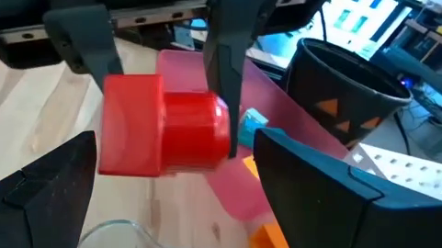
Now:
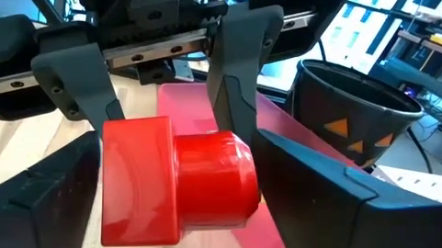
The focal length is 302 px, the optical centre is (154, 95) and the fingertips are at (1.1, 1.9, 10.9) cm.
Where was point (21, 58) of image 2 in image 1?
[32, 12]
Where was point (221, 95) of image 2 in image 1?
[213, 61]
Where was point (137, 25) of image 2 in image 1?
out of view
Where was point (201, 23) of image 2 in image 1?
out of view
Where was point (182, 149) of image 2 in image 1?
[170, 103]
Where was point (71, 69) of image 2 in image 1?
[79, 26]
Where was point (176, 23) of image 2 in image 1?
out of view
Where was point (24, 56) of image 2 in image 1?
[35, 10]
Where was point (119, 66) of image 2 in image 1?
[123, 27]
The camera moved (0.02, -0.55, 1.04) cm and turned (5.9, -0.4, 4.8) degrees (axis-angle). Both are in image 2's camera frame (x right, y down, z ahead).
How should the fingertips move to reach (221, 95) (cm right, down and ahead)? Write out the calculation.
Same point in image 1: (213, 61)
Lens distortion: small
With the camera's turn undone = (213, 61) rotated by (-5.9, 0.4, -4.8) degrees = (213, 87)
Parallax in x = 213 - 221 = -8 px, too small to triangulate
Depth by eye ≈ 13.7 cm
Right of the camera = (x - centre x) × depth / focal length = (221 - 154) × 13.7 / 302 = 3.0 cm
Down from the camera = (y - centre y) × depth / focal length = (95 - 95) × 13.7 / 302 = 0.0 cm
Offset = (right, down, depth) - fingertips = (3.0, 0.0, 13.7) - (1.1, 1.9, 10.9) = (1.9, -1.9, 2.8) cm
If I closed now, would that point be between the fingertips? no
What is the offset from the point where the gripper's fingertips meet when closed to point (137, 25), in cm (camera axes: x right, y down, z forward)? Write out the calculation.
Same point in image 1: out of view, so can't triangulate
Depth by eye ≈ 14.1 cm
Right of the camera = (x - centre x) × depth / focal length = (137 - 154) × 14.1 / 302 = -0.8 cm
Down from the camera = (y - centre y) × depth / focal length = (25 - 95) × 14.1 / 302 = -3.3 cm
Offset = (right, down, depth) - fingertips = (-0.8, -3.3, 14.1) - (1.1, 1.9, 10.9) = (-1.9, -5.2, 3.2) cm
If I closed now, would that point be between the fingertips? no
